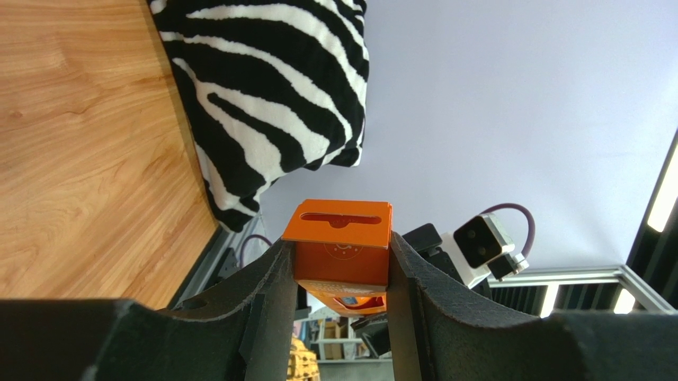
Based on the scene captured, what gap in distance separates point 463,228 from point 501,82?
0.482m

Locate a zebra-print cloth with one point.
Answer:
[270,87]

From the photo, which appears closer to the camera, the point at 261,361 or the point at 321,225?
the point at 261,361

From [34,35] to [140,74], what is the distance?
0.424 ft

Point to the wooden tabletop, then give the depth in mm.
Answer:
[88, 159], 318 mm

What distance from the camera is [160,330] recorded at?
3.8cm

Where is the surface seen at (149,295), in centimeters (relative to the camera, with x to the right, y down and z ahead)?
(-22.6, 11.9, 39.7)

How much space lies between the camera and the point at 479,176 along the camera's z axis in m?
0.784

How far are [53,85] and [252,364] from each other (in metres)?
0.338

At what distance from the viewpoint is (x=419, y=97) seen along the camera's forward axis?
706 millimetres

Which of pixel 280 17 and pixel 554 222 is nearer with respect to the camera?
pixel 280 17

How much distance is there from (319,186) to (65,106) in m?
0.546

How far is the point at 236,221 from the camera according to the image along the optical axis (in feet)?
1.954

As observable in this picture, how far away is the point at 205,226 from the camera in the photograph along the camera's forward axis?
54.8 centimetres

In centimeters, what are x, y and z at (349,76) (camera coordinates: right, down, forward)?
(1.0, -19.3, 56.6)

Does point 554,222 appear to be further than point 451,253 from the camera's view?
Yes

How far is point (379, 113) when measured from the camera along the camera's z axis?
0.722 metres

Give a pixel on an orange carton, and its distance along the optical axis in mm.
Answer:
(342, 226), 136 mm

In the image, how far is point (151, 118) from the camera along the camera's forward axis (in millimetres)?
419

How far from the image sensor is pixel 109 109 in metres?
0.347

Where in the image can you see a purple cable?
(531, 227)
